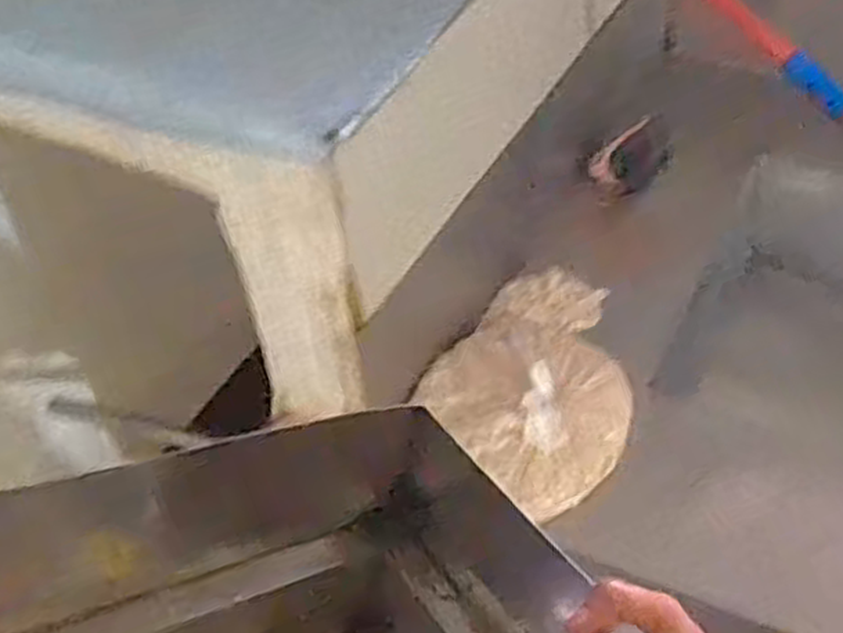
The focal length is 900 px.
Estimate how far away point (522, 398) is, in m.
0.88
